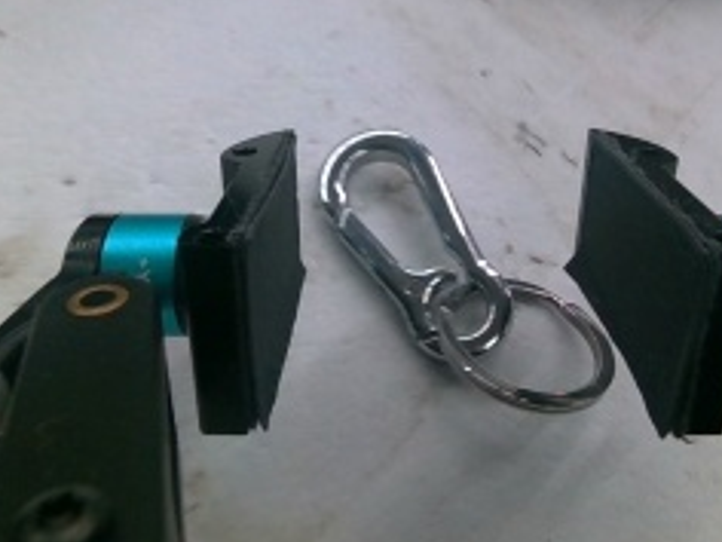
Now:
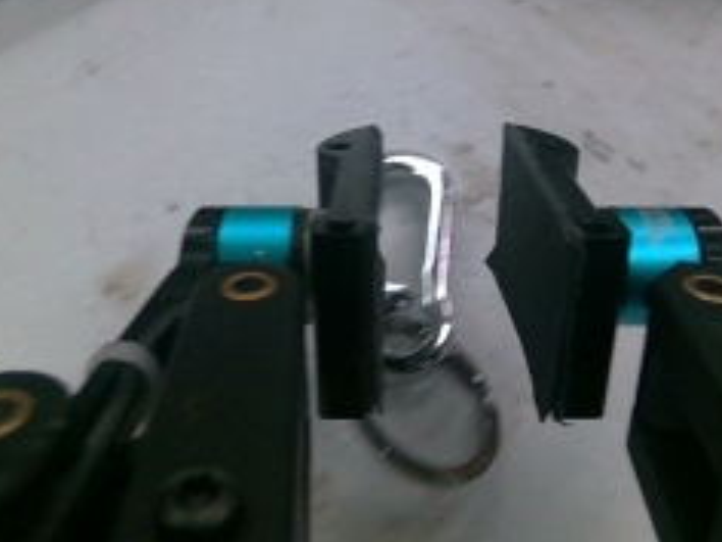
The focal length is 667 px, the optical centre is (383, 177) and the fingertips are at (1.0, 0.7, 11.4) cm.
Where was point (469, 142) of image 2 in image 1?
[395, 126]
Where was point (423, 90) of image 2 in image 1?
[352, 72]
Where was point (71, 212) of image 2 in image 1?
out of view
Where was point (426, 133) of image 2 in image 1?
[351, 116]
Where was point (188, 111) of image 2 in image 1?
[98, 82]
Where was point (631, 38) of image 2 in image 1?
[577, 31]
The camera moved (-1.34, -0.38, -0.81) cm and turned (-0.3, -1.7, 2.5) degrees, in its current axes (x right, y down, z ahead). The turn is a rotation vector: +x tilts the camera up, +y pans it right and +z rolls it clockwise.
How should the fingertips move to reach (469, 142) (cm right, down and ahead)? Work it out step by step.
Match in image 1: (395, 126)
Lens distortion: small
With the camera's turn undone = (395, 126) rotated by (0.3, 1.7, -2.5) degrees = (412, 122)
Disparity in x = 412 - 469 = -57 px
Pixels from centre = 412 - 383 = 29 px
Depth = (focal length * move right - pixels from centre * move ahead) / disparity = (667 * (-1.34) - 29 * (-0.81)) / (-57) = (-893.78 - (-23.49)) / (-57) = -870.29 / (-57) = 15.3 cm
Right of the camera = (x - centre x) * depth / focal length = (469 - 383) * 15.3 / 667 = 2.0 cm
Down from the camera = (y - centre y) * depth / focal length = (142 - 177) * 15.3 / 667 = -0.8 cm
Offset = (right, down, depth) - fingertips = (2.0, -0.8, 15.3) - (1.0, 0.7, 11.4) = (1.0, -1.5, 3.9) cm
Between the fingers? no
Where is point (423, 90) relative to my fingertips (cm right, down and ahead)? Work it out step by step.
Match in image 1: (352, 72)
Lens distortion: small
With the camera's turn undone = (352, 72) rotated by (0.3, 1.7, -2.5) degrees = (367, 70)
Disparity in x = 367 - 423 = -56 px
Pixels from centre = 367 - 383 = -16 px
Depth = (focal length * move right - pixels from centre * move ahead) / disparity = (667 * (-1.34) - (-16) * (-0.81)) / (-56) = (-893.78 - 12.96) / (-56) = -906.74 / (-56) = 16.2 cm
Right of the camera = (x - centre x) * depth / focal length = (423 - 383) * 16.2 / 667 = 1.0 cm
Down from the camera = (y - centre y) * depth / focal length = (90 - 177) * 16.2 / 667 = -2.1 cm
Offset = (right, down, depth) - fingertips = (1.0, -2.1, 16.2) - (1.0, 0.7, 11.4) = (0.0, -2.8, 4.8) cm
Between the fingers? no
